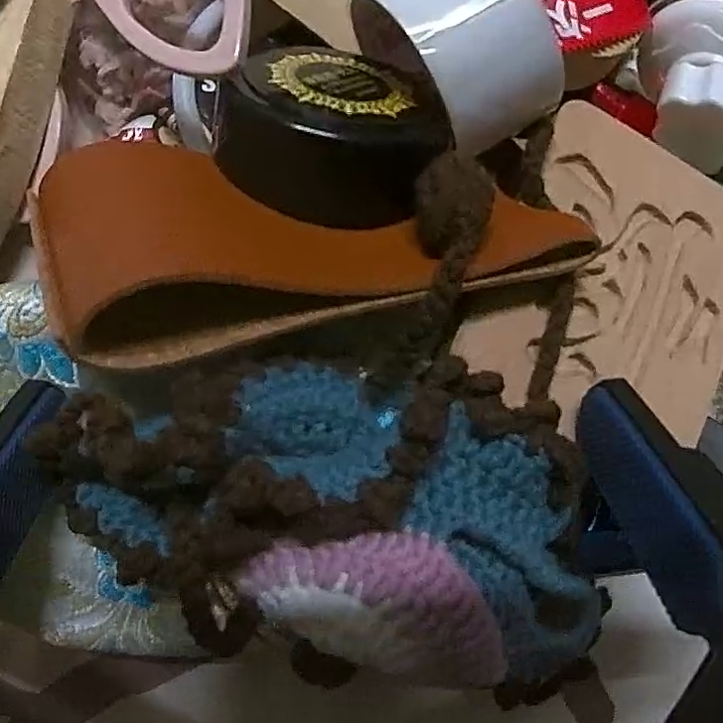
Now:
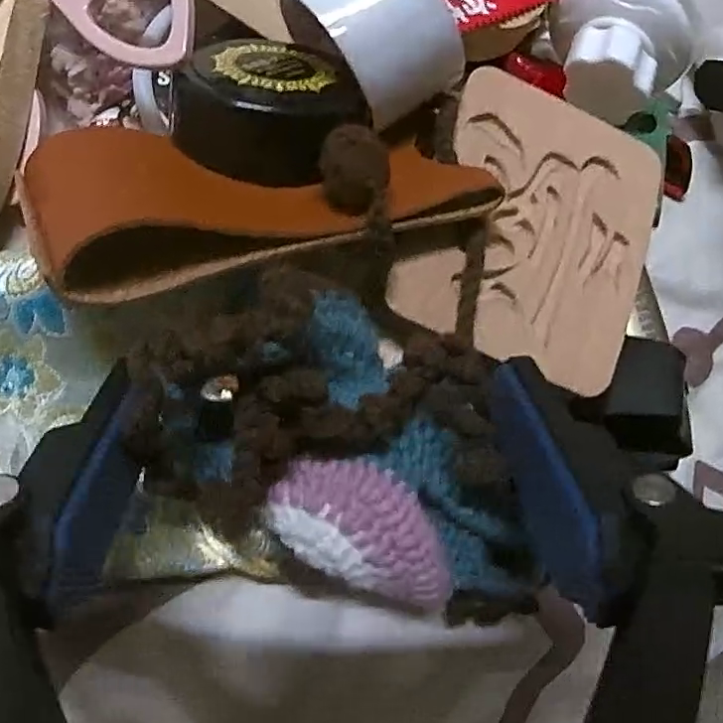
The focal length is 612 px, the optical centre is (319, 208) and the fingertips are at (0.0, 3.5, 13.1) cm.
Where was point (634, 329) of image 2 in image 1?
[712, 408]
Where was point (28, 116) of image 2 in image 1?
[47, 119]
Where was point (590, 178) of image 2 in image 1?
[683, 235]
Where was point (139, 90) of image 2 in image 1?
[179, 98]
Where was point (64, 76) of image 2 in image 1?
[93, 74]
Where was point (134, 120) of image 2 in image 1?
[172, 133]
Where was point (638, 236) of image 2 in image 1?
out of view
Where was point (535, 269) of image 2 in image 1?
[620, 338]
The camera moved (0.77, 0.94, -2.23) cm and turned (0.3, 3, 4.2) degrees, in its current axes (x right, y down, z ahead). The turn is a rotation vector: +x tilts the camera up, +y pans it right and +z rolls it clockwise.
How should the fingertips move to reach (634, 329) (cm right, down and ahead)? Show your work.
Match in image 1: (712, 408)
Lens distortion: too large to triangulate
Depth by eye ≈ 15.5 cm
Right of the camera ≈ 8.9 cm
Down from the camera ≈ 3.4 cm
Offset = (right, down, depth) − fingertips = (8.9, 3.4, 15.5) − (0.0, 3.5, 13.1) = (8.9, -0.1, 2.4) cm
Between the fingers? no
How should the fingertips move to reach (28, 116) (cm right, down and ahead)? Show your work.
Match in image 1: (47, 119)
Lens distortion: too large to triangulate
Depth by eye ≈ 13.6 cm
Right of the camera ≈ -7.1 cm
Down from the camera ≈ -2.2 cm
Offset = (right, down, depth) − fingertips = (-7.1, -2.2, 13.6) − (0.0, 3.5, 13.1) = (-7.1, -5.7, 0.5) cm
Between the fingers? no
